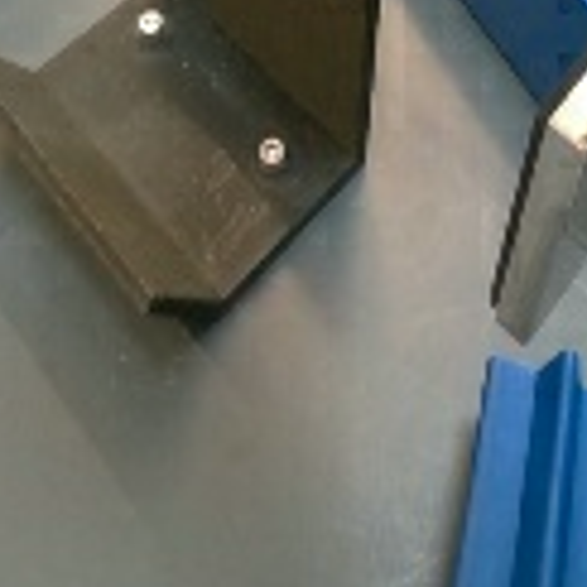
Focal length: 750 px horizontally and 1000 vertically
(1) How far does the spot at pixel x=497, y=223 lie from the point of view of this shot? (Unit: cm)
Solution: Around 28.5 centimeters.
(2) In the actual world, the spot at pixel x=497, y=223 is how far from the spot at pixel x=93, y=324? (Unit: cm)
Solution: My estimate is 15.3 centimeters.
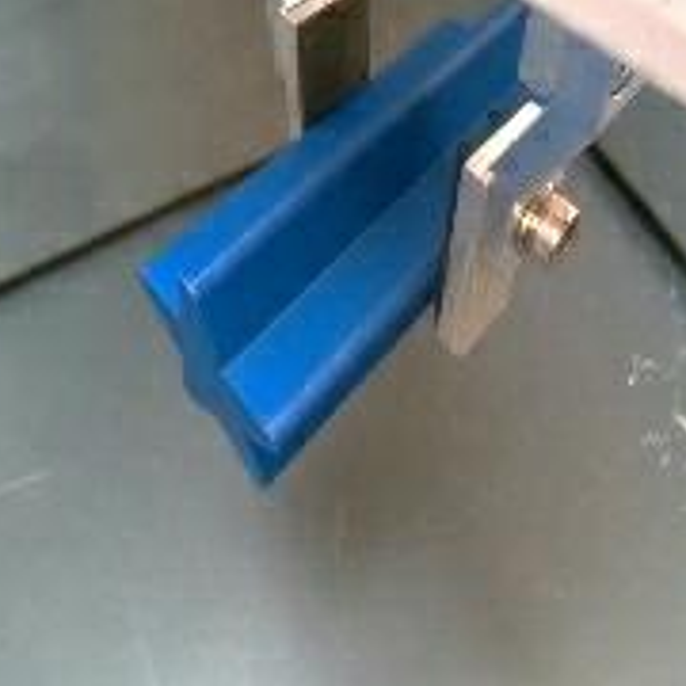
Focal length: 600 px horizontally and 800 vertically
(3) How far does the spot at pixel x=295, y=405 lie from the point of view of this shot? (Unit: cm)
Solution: Around 11.8 centimeters.
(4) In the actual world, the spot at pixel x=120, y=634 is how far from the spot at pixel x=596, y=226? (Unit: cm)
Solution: My estimate is 23.5 centimeters.
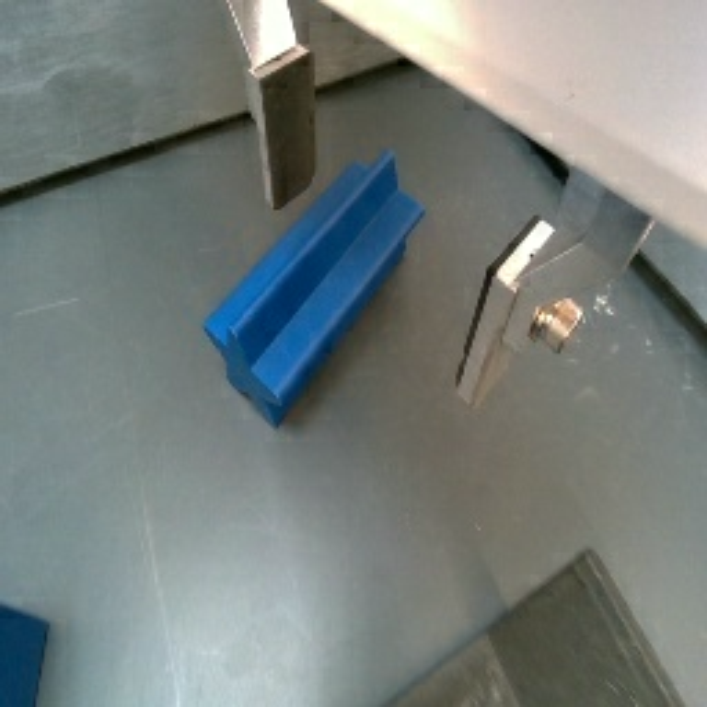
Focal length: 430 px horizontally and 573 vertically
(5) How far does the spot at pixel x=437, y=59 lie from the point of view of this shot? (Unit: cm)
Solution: Around 7.7 centimeters.
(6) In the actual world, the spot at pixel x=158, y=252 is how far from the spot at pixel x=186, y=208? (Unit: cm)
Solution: My estimate is 2.7 centimeters.
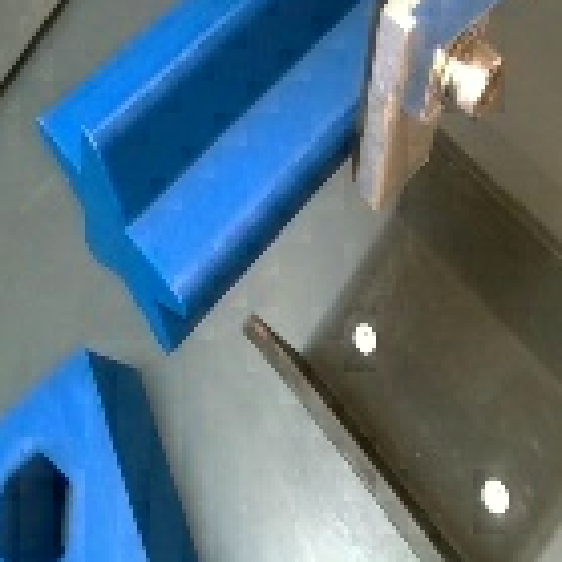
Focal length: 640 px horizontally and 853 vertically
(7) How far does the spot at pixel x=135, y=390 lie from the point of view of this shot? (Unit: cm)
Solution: Around 33.1 centimeters.
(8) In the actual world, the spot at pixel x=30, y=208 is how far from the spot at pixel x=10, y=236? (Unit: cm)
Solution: My estimate is 1.9 centimeters.
